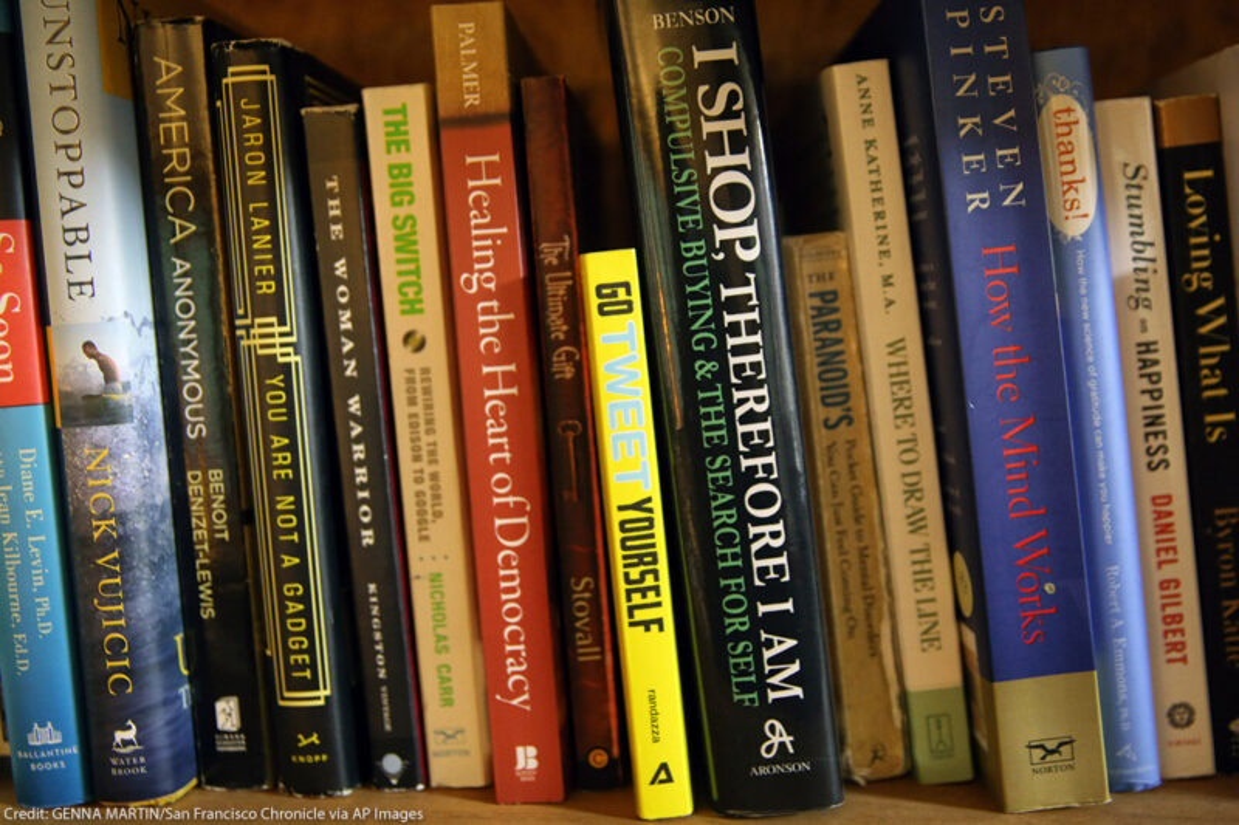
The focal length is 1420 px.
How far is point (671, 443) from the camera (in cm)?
40.5
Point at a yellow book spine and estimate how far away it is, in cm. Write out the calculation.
Position in the image: (637, 533)
Endpoints: (604, 254), (665, 816)
Size in the image = sqrt((665 - 604)**2 + (816 - 254)**2) = 565 px
Actual size ~ 16.0 cm
Distance from the camera = focal length * actual size / size in the image = 1420 * 16.0 / 565 = 40.2 cm
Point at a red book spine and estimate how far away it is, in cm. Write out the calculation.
Position in the image: (570, 437)
Endpoints: (539, 78), (601, 783)
Size in the image = sqrt((601 - 539)**2 + (783 - 78)**2) = 708 px
Actual size ~ 20.9 cm
Distance from the camera = focal length * actual size / size in the image = 1420 * 20.9 / 708 = 41.9 cm
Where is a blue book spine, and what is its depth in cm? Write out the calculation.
Position in the image: (1095, 414)
Endpoints: (1064, 48), (1139, 785)
Size in the image = sqrt((1139 - 1064)**2 + (785 - 48)**2) = 741 px
Actual size ~ 21.5 cm
Distance from the camera = focal length * actual size / size in the image = 1420 * 21.5 / 741 = 41.2 cm
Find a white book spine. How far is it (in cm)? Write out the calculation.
Position in the image: (902, 414)
Endpoints: (852, 67), (945, 779)
Size in the image = sqrt((945 - 852)**2 + (779 - 67)**2) = 718 px
Actual size ~ 21.2 cm
Distance from the camera = focal length * actual size / size in the image = 1420 * 21.2 / 718 = 41.9 cm
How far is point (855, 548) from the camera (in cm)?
42.0
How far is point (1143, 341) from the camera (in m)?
0.416
